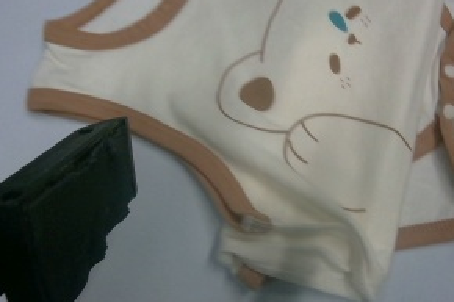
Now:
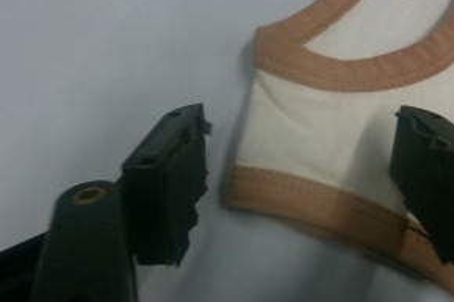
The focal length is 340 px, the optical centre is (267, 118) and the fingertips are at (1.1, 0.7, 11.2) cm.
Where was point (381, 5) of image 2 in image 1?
[126, 2]
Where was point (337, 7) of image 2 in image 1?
[101, 5]
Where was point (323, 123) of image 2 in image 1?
[83, 65]
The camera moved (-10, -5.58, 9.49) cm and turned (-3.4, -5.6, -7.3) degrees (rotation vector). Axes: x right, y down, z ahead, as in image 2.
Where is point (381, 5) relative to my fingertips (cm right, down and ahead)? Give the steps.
In image 1: (126, 2)
Lens distortion: small
Corrected for the turn = (126, 2) rotated by (3.4, 5.6, 7.3) degrees = (177, -32)
Shift in x = 177 - 381 = -204 px
Pixels from centre = 177 - 267 = -90 px
Depth = (focal length · move right - pixels from centre · move ahead) / shift = (340 · (-10) - (-90) · 9.49) / (-204) = (-3400 - (-854.1)) / (-204) = -2545.9 / (-204) = 12.5 cm
Right of the camera = (x - centre x) · depth / focal length = (381 - 267) · 12.5 / 340 = 4.2 cm
Down from the camera = (y - centre y) · depth / focal length = (5 - 118) · 12.5 / 340 = -4.2 cm
Offset = (right, down, depth) - fingertips = (4.2, -4.2, 12.5) - (1.1, 0.7, 11.2) = (3.1, -4.9, 1.3) cm
Between the fingers? no
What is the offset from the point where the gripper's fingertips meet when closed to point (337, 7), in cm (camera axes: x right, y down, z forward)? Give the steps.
In image 1: (101, 5)
Lens distortion: small
Corrected for the turn = (101, 5) rotated by (3.4, 5.6, 7.3) degrees = (153, -31)
Shift in x = 153 - 337 = -184 px
Pixels from centre = 153 - 267 = -114 px
Depth = (focal length · move right - pixels from centre · move ahead) / shift = (340 · (-10) - (-114) · 9.49) / (-184) = (-3400 - (-1081.86)) / (-184) = -2318.14 / (-184) = 12.6 cm
Right of the camera = (x - centre x) · depth / focal length = (337 - 267) · 12.6 / 340 = 2.6 cm
Down from the camera = (y - centre y) · depth / focal length = (7 - 118) · 12.6 / 340 = -4.1 cm
Offset = (right, down, depth) - fingertips = (2.6, -4.1, 12.6) - (1.1, 0.7, 11.2) = (1.5, -4.8, 1.4) cm
Between the fingers? no
